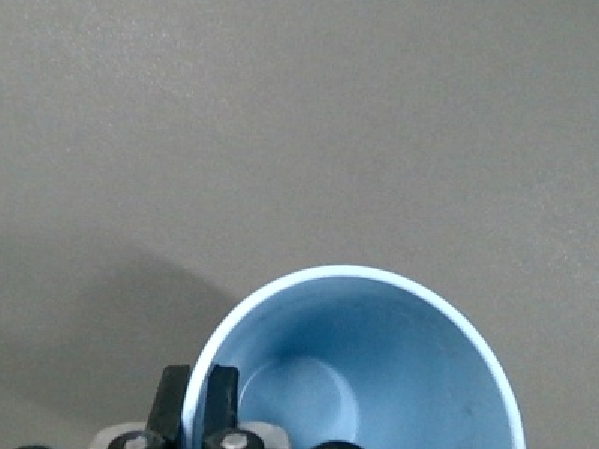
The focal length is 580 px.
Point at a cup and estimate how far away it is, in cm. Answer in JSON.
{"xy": [351, 353], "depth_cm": 19.9}
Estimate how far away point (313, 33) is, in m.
0.267
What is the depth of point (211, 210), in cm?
26.3
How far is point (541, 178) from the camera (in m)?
0.259
